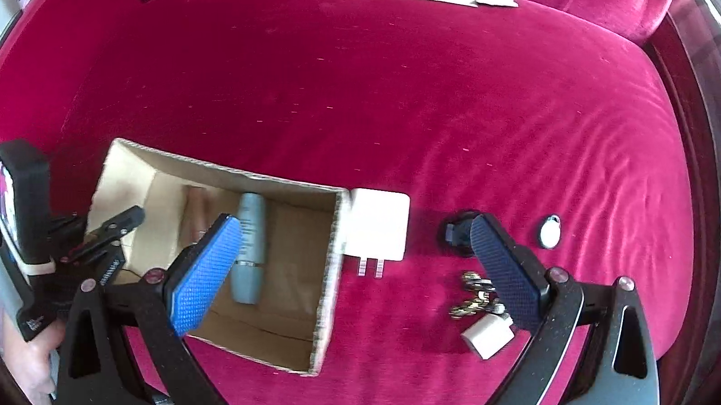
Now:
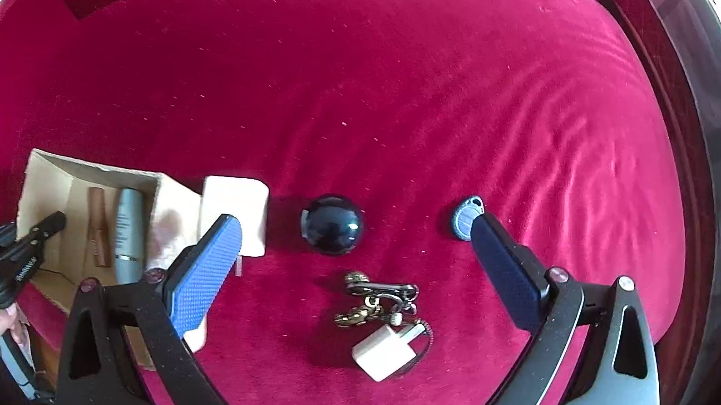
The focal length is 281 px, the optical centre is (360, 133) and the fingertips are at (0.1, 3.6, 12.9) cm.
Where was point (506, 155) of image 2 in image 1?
[575, 184]
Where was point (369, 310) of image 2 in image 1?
[479, 302]
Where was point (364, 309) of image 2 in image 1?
[476, 302]
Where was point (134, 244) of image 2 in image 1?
[259, 250]
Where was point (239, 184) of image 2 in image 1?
[387, 197]
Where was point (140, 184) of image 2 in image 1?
[266, 190]
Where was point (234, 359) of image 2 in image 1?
[352, 354]
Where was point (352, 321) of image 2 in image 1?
[464, 312]
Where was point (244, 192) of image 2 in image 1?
[392, 204]
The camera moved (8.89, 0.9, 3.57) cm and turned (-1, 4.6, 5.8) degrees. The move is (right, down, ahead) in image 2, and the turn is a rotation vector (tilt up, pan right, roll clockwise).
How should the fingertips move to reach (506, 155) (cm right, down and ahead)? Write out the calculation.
Match in image 1: (575, 184)
Lens distortion: too large to triangulate
Depth ≈ 20.7 cm
Right of the camera ≈ 12.0 cm
Down from the camera ≈ 1.8 cm
Offset = (right, down, depth) − fingertips = (12.0, 1.8, 20.7) − (0.1, 3.6, 12.9) = (11.9, -1.8, 7.8) cm
Would closing now pinch that exact spot? no
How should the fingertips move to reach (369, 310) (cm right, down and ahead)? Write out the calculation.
Match in image 1: (479, 302)
Lens distortion: too large to triangulate
Depth ≈ 15.7 cm
Right of the camera ≈ 0.6 cm
Down from the camera ≈ 11.5 cm
Offset = (right, down, depth) − fingertips = (0.6, 11.5, 15.7) − (0.1, 3.6, 12.9) = (0.5, 7.9, 2.8) cm
Would closing now pinch that exact spot? no
